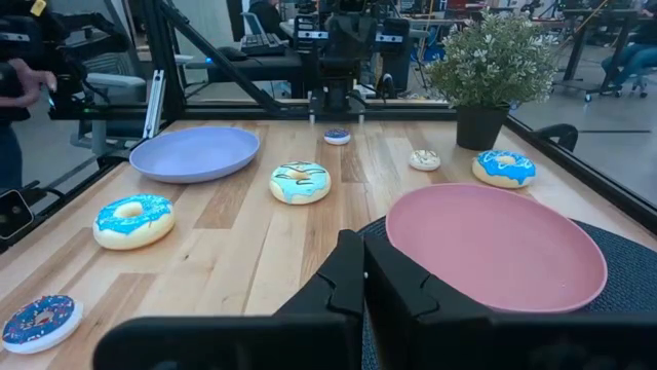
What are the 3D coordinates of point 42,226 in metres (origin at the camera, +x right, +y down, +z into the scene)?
(-0.334, 0.047, 0.383)

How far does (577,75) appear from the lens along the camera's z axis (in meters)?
3.691

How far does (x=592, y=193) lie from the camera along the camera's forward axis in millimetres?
457

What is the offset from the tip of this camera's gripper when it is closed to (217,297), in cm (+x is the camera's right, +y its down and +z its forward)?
(-11.0, 7.9, 18.3)

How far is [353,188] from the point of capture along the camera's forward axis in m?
0.466

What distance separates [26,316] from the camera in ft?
0.829

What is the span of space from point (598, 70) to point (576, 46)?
35.3 centimetres

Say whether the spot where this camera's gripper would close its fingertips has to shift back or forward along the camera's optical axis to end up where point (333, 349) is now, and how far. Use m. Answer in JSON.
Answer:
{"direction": "back", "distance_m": 0.073}

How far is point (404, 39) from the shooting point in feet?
1.820

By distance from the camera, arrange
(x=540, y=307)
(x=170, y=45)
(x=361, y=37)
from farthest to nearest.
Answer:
1. (x=170, y=45)
2. (x=361, y=37)
3. (x=540, y=307)

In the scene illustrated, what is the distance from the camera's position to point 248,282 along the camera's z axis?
0.308m

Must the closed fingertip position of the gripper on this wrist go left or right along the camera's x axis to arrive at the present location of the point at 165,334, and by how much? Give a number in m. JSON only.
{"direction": "left", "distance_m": 0.028}

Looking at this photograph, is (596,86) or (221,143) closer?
(221,143)

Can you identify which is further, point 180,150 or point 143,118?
point 143,118

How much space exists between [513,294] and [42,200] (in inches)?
22.01

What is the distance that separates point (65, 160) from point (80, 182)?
2549 millimetres

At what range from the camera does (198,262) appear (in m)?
0.331

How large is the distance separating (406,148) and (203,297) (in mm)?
426

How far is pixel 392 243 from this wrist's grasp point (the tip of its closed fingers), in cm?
21.9

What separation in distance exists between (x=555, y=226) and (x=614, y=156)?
283.6cm

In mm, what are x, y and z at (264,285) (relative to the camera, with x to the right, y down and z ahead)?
(-60, 90, 304)

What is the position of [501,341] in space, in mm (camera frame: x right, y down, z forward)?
(18, 17, 36)

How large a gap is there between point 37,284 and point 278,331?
385mm

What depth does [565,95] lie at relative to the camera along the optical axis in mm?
3711

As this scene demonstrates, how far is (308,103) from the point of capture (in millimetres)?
797

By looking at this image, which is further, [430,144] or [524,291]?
[430,144]

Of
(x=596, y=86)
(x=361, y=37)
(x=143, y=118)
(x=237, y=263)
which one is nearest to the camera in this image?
(x=237, y=263)
